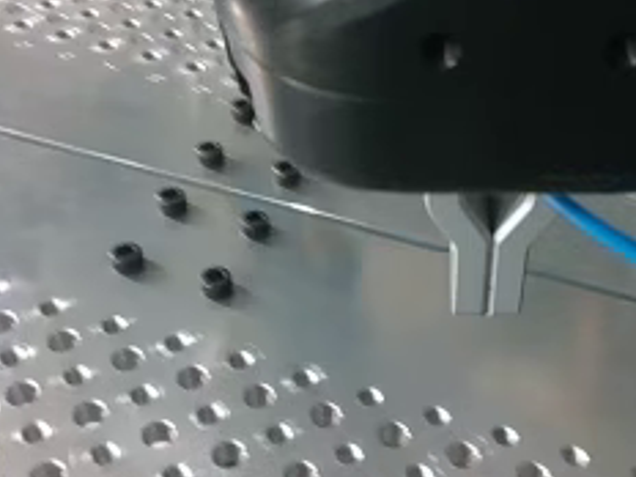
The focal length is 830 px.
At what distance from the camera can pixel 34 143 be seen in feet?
1.07

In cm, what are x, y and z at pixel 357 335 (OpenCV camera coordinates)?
(1.2, 3.0, 25.8)

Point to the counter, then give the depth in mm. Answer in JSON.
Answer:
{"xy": [176, 448], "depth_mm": 228}

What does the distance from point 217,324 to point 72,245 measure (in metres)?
0.06

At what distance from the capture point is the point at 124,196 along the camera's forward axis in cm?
30.3

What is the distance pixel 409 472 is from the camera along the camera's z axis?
222 millimetres

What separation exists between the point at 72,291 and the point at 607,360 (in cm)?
16.7

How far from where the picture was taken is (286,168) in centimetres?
31.5

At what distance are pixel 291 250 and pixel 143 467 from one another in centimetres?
9.0

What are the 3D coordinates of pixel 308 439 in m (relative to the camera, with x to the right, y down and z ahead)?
(-0.003, 0.055, 0.230)

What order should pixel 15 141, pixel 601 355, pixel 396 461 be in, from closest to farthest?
pixel 396 461 < pixel 601 355 < pixel 15 141

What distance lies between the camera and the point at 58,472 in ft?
0.73

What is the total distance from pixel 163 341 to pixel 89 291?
0.03 metres

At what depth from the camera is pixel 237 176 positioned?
0.31 m

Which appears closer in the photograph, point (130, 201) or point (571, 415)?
point (571, 415)

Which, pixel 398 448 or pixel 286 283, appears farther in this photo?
pixel 286 283

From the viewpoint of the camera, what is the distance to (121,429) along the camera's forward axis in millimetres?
233

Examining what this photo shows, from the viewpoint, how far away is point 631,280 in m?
0.28
